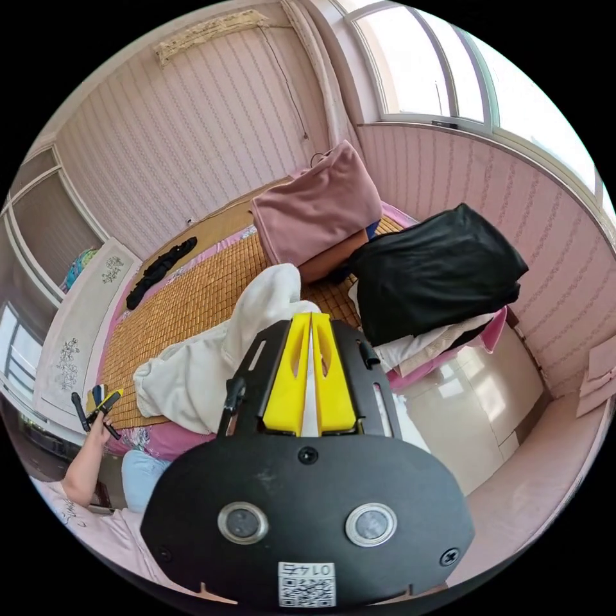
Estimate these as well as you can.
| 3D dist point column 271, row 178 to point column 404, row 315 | 1564 mm |
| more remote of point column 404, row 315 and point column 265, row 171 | Point column 265, row 171 |
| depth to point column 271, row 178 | 1232 mm |
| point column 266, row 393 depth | 67 mm |
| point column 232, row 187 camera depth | 1195 mm |
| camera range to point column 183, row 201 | 1133 mm |
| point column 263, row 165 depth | 1126 mm |
